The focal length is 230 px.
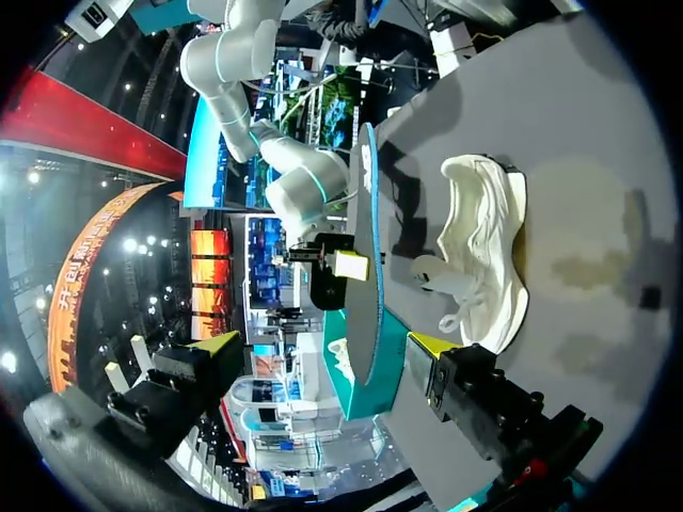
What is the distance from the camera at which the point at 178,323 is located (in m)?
5.723

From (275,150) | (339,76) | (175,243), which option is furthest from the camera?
(175,243)

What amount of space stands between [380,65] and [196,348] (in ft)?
6.104

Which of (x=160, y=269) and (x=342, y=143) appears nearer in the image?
(x=342, y=143)

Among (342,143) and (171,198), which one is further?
(171,198)

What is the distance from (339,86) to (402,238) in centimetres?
247.0

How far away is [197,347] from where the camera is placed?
0.074 metres

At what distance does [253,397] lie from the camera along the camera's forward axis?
182.06 inches

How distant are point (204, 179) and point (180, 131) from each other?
16.375 feet

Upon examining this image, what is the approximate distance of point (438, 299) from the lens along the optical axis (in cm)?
42.9

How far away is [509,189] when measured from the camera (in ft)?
0.731

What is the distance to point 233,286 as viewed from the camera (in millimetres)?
6165

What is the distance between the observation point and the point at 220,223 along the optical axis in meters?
5.899

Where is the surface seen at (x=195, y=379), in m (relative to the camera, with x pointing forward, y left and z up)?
(0.058, 0.047, -0.042)

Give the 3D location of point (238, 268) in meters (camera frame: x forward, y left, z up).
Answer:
(6.139, 2.753, -0.376)

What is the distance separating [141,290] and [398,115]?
629.1 centimetres

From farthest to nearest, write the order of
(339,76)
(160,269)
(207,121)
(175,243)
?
(175,243), (160,269), (339,76), (207,121)

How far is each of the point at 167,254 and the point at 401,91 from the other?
6.636 m

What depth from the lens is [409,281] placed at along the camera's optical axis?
1.784 ft

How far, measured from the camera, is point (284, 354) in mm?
5550

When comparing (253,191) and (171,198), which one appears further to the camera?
(171,198)

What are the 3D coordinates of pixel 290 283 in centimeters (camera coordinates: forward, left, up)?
(630.3, 121.5, -79.1)

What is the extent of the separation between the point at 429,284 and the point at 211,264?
679.5cm
